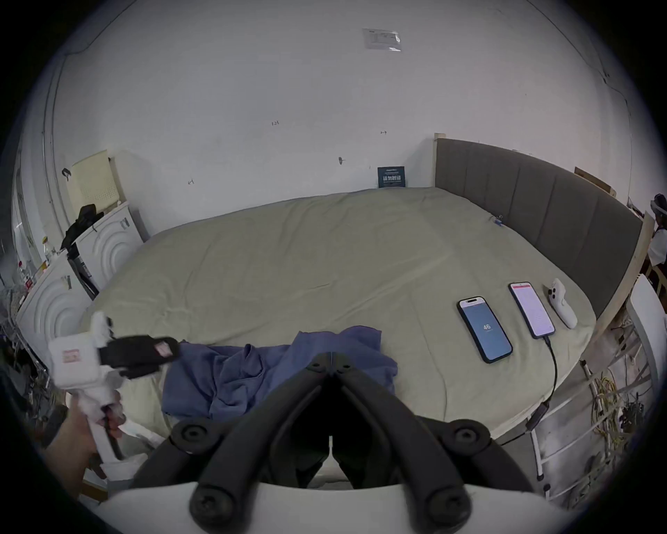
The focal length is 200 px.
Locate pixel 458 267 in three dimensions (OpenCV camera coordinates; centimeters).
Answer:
(31.9, 0.1, 44.0)

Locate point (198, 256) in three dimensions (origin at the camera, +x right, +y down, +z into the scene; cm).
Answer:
(-52.4, -4.3, 65.1)

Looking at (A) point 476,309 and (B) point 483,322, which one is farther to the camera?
(A) point 476,309

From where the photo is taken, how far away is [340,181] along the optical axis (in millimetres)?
1123

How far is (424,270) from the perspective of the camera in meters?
0.45

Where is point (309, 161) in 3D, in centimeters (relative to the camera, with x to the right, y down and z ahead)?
(-14.2, -61.4, 103.5)

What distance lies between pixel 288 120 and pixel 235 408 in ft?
4.02

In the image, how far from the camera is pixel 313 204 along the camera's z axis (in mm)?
942

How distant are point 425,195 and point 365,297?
75.0cm

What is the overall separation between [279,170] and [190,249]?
668 mm

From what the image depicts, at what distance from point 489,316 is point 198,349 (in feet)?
1.89

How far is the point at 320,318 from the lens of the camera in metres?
0.38

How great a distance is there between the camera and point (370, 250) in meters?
0.54

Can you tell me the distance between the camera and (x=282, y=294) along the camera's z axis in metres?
0.44

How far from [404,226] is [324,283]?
14.17 inches

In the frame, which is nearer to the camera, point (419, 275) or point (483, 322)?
point (483, 322)

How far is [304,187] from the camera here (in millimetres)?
1125

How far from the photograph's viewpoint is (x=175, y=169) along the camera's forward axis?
91.9 cm

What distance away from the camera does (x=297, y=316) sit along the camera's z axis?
390 mm

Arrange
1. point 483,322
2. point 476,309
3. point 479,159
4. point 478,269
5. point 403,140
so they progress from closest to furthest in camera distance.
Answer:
point 483,322 → point 476,309 → point 478,269 → point 479,159 → point 403,140

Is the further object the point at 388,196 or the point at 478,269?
the point at 388,196

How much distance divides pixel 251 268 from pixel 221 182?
2.832 feet

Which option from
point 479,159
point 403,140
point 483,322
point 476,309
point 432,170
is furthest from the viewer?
point 432,170
